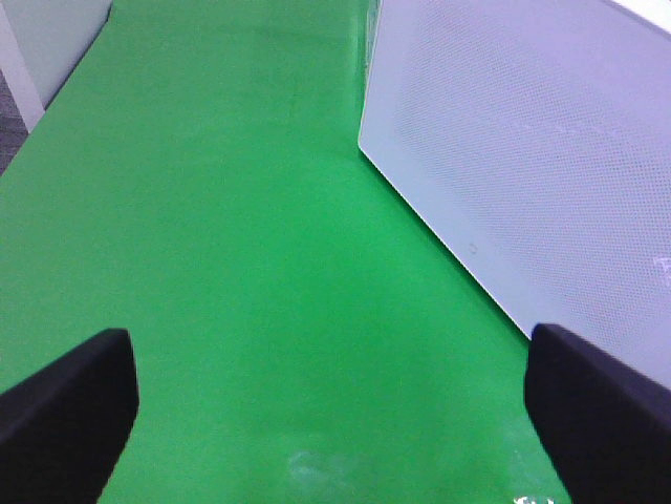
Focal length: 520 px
How far is the spot at pixel 401,381 to the spot at pixel 204,307?
(A) 16.4 cm (B) 27.6 cm (C) 9.8 cm (D) 46.4 cm
(A) 16.4 cm
camera to the spot at pixel 401,381 distance pls
(A) 38.6 cm (B) 19.9 cm (C) 74.8 cm (D) 145.0 cm
(A) 38.6 cm
What's the camera depth reading for the spot at pixel 80,236?
(A) 45.3 cm (B) 28.7 cm
(A) 45.3 cm
The spot at pixel 60,376 and the spot at pixel 385,354: which is further from the camera?
(A) the spot at pixel 60,376 (B) the spot at pixel 385,354
(B) the spot at pixel 385,354
When you look at this picture and think about how far things are from the camera, which would you say is nearer, the spot at pixel 371,198 or the spot at pixel 491,182?
(A) the spot at pixel 371,198 (B) the spot at pixel 491,182
(B) the spot at pixel 491,182
Depth reading at the spot at pixel 204,307?
(A) 22.6 cm (B) 41.6 cm (C) 12.3 cm
(B) 41.6 cm
The spot at pixel 385,354 is how far from the spot at pixel 491,182?
(A) 15.4 cm (B) 10.5 cm
(A) 15.4 cm
